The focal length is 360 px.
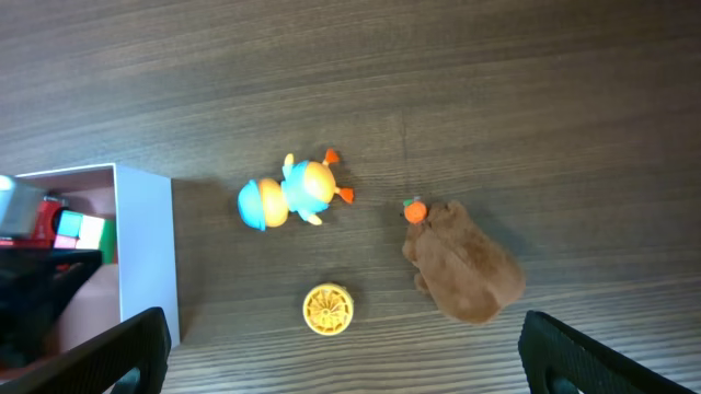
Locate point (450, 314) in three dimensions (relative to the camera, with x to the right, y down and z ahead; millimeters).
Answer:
(94, 108, 321)

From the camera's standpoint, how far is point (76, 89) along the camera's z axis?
44.0 cm

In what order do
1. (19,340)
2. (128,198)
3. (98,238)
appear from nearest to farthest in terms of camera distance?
(19,340) → (128,198) → (98,238)

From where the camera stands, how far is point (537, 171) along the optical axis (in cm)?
38.3

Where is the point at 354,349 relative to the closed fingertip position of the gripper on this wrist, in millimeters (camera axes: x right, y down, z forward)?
(8, 130, 284)

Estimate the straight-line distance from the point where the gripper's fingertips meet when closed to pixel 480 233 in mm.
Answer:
252

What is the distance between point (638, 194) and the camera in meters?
0.372

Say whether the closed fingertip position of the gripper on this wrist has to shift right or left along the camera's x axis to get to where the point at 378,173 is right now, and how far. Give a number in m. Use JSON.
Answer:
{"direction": "right", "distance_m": 0.035}

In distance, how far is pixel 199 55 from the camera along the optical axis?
431 millimetres

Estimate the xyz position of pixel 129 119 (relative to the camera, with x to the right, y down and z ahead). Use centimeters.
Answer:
(-26.5, -9.3, 42.9)

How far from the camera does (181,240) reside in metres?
0.407

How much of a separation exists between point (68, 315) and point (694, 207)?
2.289 feet

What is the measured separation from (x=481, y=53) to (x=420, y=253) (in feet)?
0.799

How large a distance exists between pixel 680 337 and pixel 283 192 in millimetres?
427

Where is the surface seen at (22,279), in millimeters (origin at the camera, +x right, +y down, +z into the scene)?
(-227, 59, 247)

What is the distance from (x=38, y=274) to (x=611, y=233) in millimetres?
517

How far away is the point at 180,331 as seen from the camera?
0.396m

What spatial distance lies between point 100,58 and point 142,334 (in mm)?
490

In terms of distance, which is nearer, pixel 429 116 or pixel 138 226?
pixel 138 226

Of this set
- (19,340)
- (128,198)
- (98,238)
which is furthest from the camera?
(98,238)

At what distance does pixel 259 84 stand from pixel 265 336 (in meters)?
0.288

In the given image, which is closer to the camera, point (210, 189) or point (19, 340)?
point (19, 340)

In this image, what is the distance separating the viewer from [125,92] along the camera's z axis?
17.08 inches

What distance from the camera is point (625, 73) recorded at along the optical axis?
0.387 m

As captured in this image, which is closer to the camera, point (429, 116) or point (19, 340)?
point (19, 340)

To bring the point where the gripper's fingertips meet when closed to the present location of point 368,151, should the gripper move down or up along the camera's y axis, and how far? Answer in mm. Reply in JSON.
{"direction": "up", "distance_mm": 85}

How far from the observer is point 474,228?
321 millimetres
